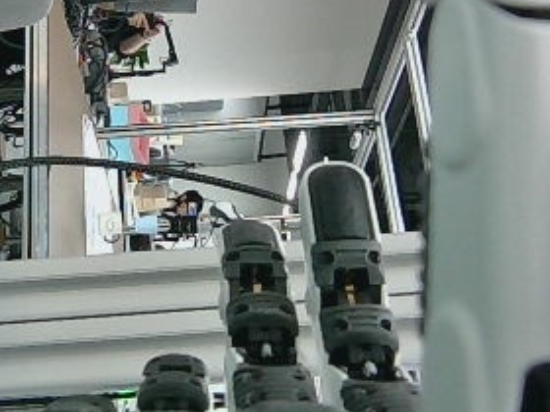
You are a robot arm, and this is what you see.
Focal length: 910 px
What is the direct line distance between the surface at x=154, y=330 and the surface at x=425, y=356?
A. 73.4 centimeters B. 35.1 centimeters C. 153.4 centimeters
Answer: B.
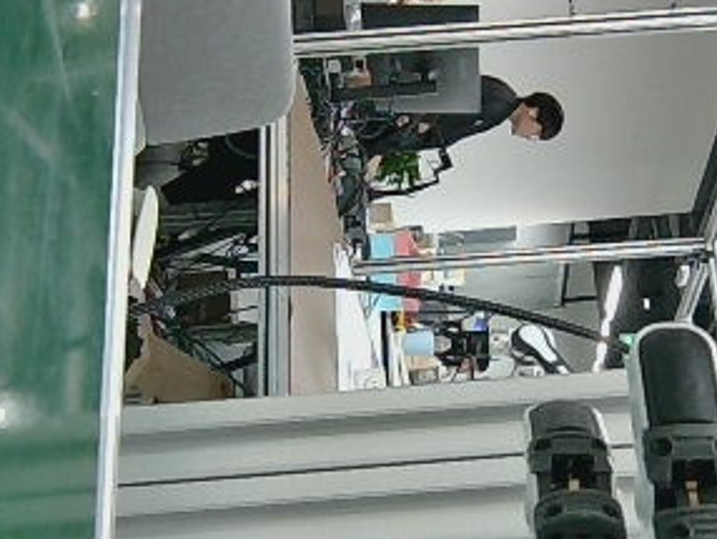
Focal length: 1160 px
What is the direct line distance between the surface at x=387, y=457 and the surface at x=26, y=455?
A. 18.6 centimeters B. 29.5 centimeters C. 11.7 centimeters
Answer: A.
